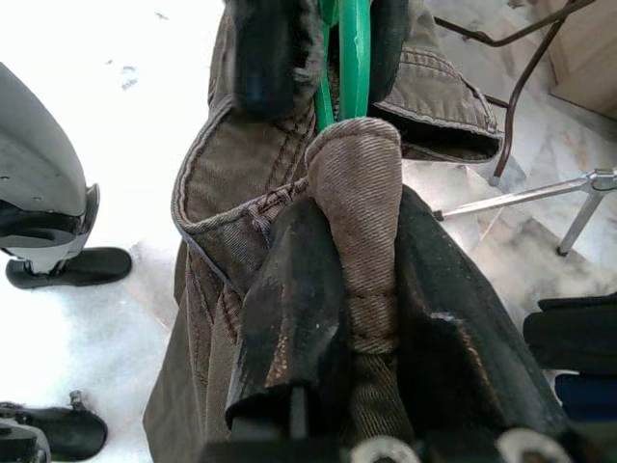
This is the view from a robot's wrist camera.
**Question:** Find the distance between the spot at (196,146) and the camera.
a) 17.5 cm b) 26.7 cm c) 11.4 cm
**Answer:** c

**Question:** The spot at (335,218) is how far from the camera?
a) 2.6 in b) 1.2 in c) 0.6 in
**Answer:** a

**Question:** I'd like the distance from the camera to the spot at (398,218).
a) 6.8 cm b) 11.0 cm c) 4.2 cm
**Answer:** a

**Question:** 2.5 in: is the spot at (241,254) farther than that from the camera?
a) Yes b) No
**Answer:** a

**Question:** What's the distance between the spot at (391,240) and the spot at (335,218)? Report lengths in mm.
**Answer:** 10 mm

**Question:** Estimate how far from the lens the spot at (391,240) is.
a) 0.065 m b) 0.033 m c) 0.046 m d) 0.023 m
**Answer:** a

